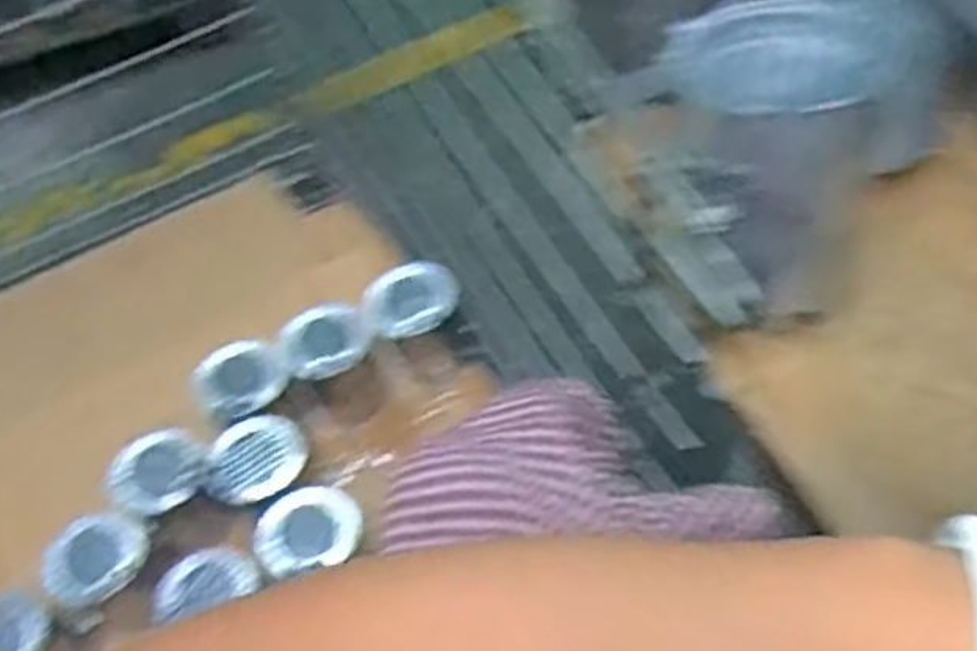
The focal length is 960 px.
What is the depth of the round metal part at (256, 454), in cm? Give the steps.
Edge pixels: (205, 460), (309, 460)
True size ≈ 10.2 cm
Apparent size = 309 - 205 = 104 px
Depth = focal length · true size / apparent size = 960 · 10.2 / 104 = 94.2 cm
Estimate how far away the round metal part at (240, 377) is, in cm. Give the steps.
Edge pixels: (194, 398), (285, 362)
True size ≈ 9.9 cm
Apparent size = √((285 - 194)² + (398 - 362)²) = 98 px
Depth = focal length · true size / apparent size = 960 · 9.9 / 98 = 97.0 cm
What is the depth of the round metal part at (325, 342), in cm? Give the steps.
Edge pixels: (284, 361), (368, 321)
True size ≈ 9.6 cm
Apparent size = √((368 - 284)² + (361 - 321)²) = 93 px
Depth = focal length · true size / apparent size = 960 · 9.6 / 93 = 99.1 cm
